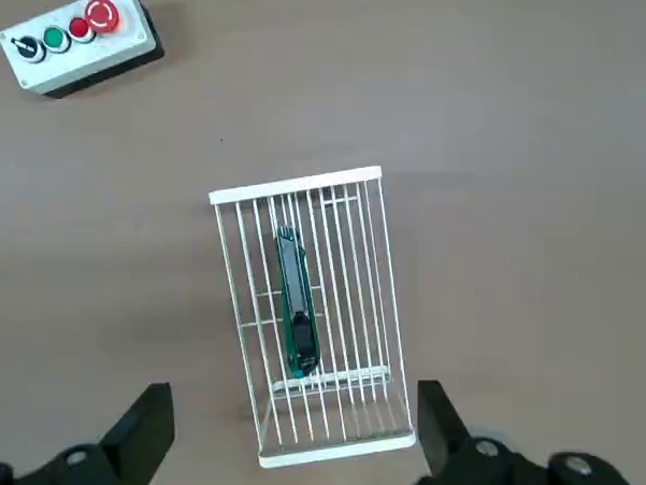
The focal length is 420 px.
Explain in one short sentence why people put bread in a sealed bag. A sealed bag keeps bread from drying out and going stale quickly.
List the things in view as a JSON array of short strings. ["white wire rack", "green and black utility knife", "control box with buttons", "black gripper fingers", "tabletop"]
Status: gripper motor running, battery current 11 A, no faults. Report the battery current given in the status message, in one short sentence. The battery current is 11 A.
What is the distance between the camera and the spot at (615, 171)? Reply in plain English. Measured from the camera, the spot at (615, 171) is 0.601 m away.
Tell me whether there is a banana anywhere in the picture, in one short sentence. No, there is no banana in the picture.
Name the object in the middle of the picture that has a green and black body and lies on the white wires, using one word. Knife
